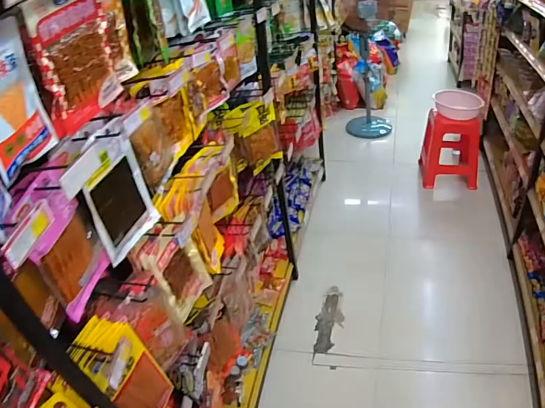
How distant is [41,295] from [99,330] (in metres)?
0.146

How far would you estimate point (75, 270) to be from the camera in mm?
735

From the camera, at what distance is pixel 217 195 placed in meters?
1.311

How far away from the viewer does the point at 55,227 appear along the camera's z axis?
0.683m

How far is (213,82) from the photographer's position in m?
1.350

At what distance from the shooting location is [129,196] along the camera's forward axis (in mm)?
883

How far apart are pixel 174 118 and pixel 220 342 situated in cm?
68.3

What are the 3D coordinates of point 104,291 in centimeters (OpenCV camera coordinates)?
(-40.5, 18.8, 92.0)

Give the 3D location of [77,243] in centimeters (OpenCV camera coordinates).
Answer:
(-38.0, 6.1, 74.4)

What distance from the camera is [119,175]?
85.2 cm

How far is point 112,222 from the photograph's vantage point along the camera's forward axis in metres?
0.826

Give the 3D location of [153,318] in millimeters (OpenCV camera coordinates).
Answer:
(-275, 245, 893)

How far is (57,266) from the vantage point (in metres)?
0.687

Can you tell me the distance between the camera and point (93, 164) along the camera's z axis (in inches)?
23.88
